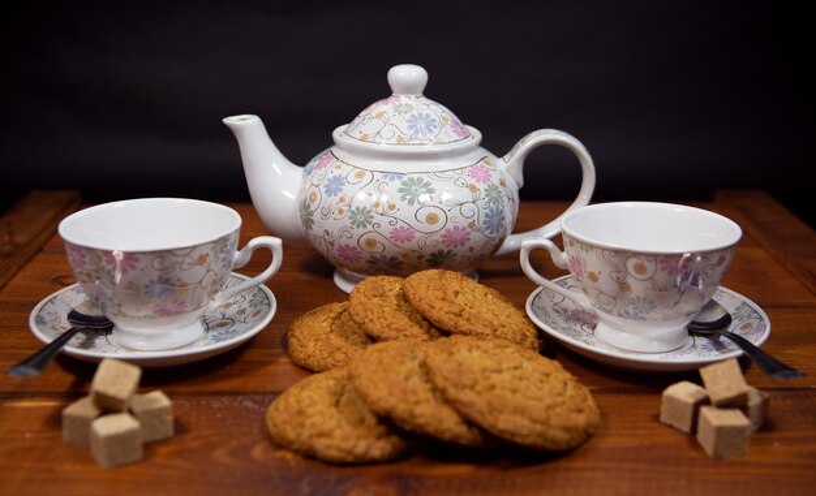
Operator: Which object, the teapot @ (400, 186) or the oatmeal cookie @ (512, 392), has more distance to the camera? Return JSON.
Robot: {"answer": "teapot"}
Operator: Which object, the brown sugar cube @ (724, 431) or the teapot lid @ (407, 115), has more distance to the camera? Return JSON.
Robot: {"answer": "teapot lid"}
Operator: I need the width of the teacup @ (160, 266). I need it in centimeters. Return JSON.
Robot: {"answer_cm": 11.4}
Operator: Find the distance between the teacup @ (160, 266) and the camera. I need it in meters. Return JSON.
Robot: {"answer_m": 0.840}
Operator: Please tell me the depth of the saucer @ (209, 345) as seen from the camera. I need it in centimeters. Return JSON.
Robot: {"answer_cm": 85.8}
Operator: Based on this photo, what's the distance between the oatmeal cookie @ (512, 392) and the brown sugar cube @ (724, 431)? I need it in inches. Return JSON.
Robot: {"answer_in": 4.3}
